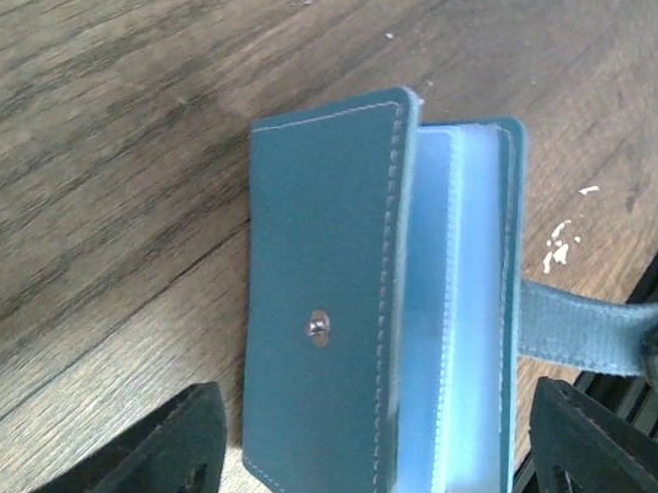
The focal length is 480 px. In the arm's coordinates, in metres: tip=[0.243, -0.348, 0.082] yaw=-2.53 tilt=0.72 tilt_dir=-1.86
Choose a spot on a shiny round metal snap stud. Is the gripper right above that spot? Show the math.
Shiny round metal snap stud: pixel (317, 329)
Where the gripper would land: (350, 395)
Error right in the image ≈ 0.001 m
Error up in the image ≈ 0.012 m
Image right, in the arm's axes = (cos(yaw), sin(yaw)) = (cos(-2.53), sin(-2.53)) = (-0.819, -0.574)
Image up, in the arm's axes = (-sin(yaw), cos(yaw)) = (0.574, -0.819)
Move = error right × image right + error up × image up = 0.001 × (-0.819, -0.574) + 0.012 × (0.574, -0.819) = (0.006, -0.010) m
New position = tip + move = (0.243, -0.348) + (0.006, -0.010) = (0.249, -0.358) m
Distance to move = √(0.006² + (-0.010)²) = 0.012 m
Lined up (within 0.02 m)? 0.012 < 0.02, so yes
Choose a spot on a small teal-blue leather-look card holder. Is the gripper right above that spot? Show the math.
Small teal-blue leather-look card holder: pixel (386, 215)
Where the gripper would land: (350, 395)
Error right in the image ≈ 0.004 m
Error up in the image ≈ 0.039 m
Image right, in the arm's axes = (cos(yaw), sin(yaw)) = (cos(-2.53), sin(-2.53)) = (-0.819, -0.574)
Image up, in the arm's axes = (-sin(yaw), cos(yaw)) = (0.574, -0.819)
Move = error right × image right + error up × image up = 0.004 × (-0.819, -0.574) + 0.039 × (0.574, -0.819) = (0.019, -0.034) m
New position = tip + move = (0.243, -0.348) + (0.019, -0.034) = (0.262, -0.382) m
Distance to move = √(0.019² + (-0.034)²) = 0.039 m
Lined up (within 0.02 m)? 0.039 ≥ 0.02, so no
